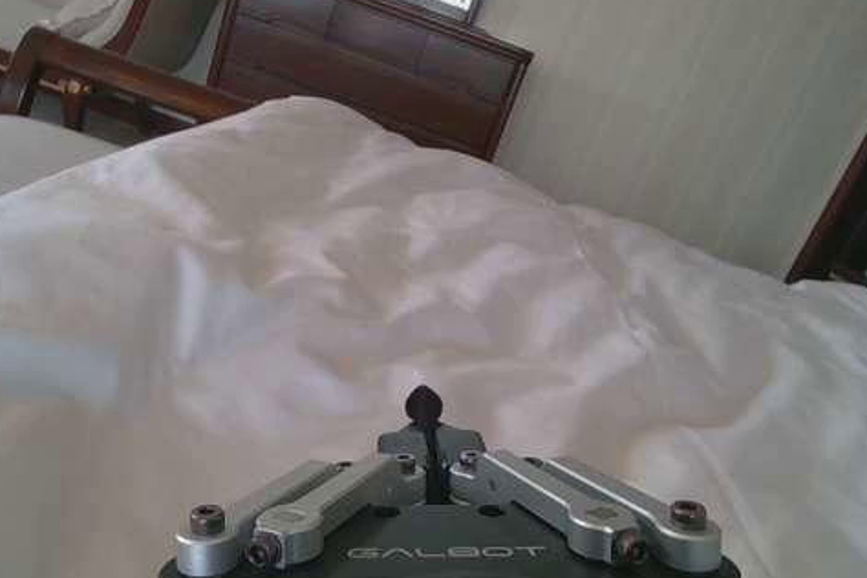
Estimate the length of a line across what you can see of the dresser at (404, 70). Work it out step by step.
Physical size: about 112.1 cm
Opposite edges: (225, 18), (513, 103)
Size in pixels = sqrt((513 - 225)^2 + (103 - 18)^2) = 300 px
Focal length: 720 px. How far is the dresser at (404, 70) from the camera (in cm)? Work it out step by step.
Depth = focal length * physical size / size in pixels = 720 * 112.1 / 300 = 269.0 cm
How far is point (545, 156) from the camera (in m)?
3.264
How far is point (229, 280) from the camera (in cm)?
41.7
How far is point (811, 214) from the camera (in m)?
3.278
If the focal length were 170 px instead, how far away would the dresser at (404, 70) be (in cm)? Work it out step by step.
Depth = focal length * physical size / size in pixels = 170 * 112.1 / 300 = 63.5 cm
